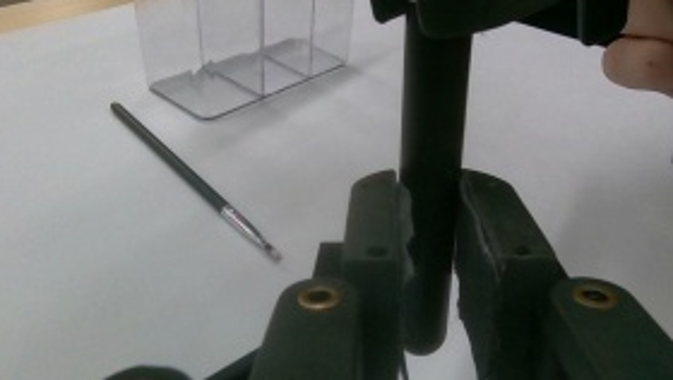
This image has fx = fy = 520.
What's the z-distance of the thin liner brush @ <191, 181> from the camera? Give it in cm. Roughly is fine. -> 25cm
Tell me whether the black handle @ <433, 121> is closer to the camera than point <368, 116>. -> yep
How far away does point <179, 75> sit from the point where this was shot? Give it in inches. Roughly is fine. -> 12in
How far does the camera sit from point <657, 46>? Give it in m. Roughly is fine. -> 0.15m
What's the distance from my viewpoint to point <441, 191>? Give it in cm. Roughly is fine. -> 9cm
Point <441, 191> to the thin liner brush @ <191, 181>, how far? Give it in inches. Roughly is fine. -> 7in
